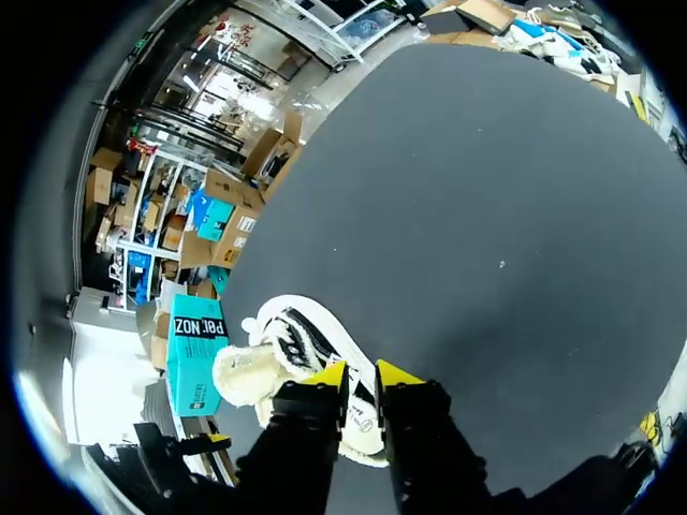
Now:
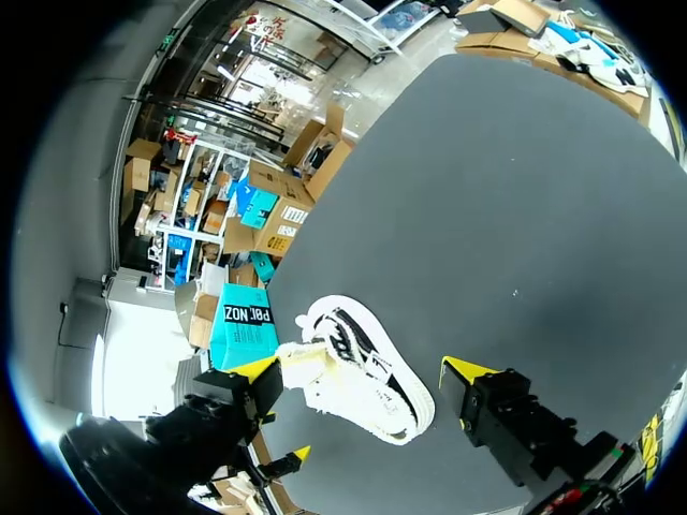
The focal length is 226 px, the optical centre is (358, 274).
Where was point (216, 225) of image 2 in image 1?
[175, 241]
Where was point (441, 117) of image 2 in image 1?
[401, 100]
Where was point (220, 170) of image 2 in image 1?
[179, 182]
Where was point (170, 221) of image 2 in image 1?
[129, 237]
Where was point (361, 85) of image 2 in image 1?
[321, 94]
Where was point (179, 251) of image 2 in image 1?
[139, 269]
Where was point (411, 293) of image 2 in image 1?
[374, 282]
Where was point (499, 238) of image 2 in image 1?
[474, 208]
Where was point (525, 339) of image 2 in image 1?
[521, 319]
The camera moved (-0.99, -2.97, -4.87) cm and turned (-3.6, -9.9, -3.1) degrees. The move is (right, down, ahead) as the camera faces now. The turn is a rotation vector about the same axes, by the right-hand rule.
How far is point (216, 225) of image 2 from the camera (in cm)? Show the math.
Same point in image 1: (175, 241)
Lens distortion: too large to triangulate
Depth ≈ 236.0 cm
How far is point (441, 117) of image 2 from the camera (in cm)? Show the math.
Same point in image 1: (401, 100)
Lens distortion: too large to triangulate
Depth ≈ 30.0 cm
